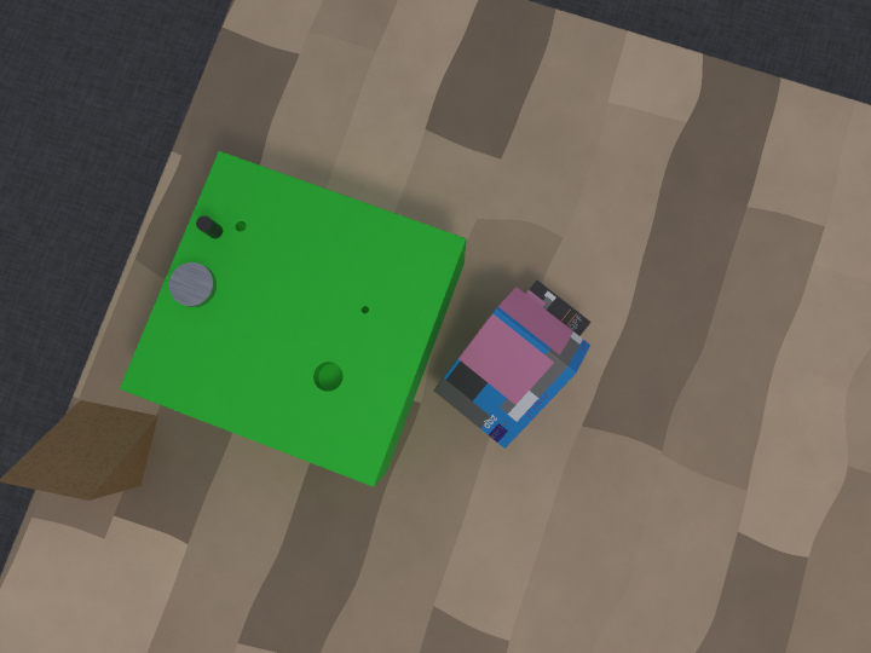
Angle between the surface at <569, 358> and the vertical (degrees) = 39 deg
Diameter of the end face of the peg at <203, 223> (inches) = 0.4 inches
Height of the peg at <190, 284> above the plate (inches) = 0.3 inches
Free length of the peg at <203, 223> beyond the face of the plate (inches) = 0.7 inches
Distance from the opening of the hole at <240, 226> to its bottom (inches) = 0.3 inches
